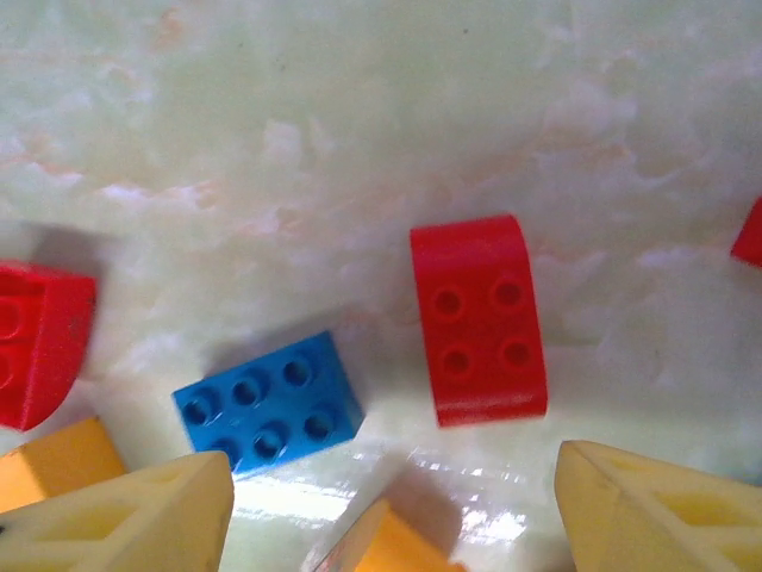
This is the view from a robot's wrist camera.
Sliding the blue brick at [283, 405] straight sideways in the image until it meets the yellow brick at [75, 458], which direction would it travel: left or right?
left

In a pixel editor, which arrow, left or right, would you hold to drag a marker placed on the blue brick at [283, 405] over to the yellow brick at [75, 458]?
left

